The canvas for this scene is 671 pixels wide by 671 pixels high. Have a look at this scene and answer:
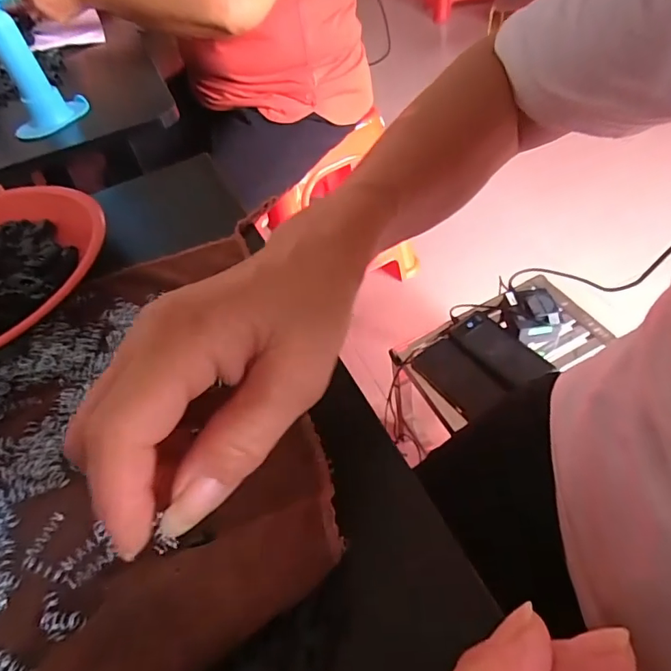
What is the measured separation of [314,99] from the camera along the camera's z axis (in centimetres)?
82.2

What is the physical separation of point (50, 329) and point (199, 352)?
0.609ft

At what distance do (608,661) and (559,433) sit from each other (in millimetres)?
241

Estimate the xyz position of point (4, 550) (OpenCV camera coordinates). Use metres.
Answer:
(-0.147, 0.093, 0.228)

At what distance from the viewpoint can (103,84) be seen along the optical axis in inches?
26.63

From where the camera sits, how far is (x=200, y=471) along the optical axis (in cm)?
16.8

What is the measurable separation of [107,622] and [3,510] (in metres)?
0.085

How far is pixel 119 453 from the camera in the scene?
150mm

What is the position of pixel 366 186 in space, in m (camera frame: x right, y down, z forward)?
(0.015, -0.073, 0.224)

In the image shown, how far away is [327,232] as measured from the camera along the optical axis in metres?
0.206

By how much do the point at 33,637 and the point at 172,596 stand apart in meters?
0.060

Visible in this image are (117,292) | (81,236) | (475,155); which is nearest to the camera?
(475,155)

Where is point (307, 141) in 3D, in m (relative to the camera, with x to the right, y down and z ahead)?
(-0.052, -0.363, 0.851)

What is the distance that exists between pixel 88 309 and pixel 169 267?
0.057 meters

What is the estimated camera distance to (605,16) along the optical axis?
0.220 meters

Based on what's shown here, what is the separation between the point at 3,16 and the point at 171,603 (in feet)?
1.828

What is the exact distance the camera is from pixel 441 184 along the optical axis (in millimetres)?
278

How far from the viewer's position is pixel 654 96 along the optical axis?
240 mm

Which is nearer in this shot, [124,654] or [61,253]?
[124,654]

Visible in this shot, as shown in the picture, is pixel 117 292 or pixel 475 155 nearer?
pixel 475 155

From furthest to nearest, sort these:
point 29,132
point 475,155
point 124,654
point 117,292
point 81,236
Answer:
point 29,132 → point 81,236 → point 117,292 → point 475,155 → point 124,654

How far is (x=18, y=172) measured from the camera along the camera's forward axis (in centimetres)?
49.6

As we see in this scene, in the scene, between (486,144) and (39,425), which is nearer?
(39,425)
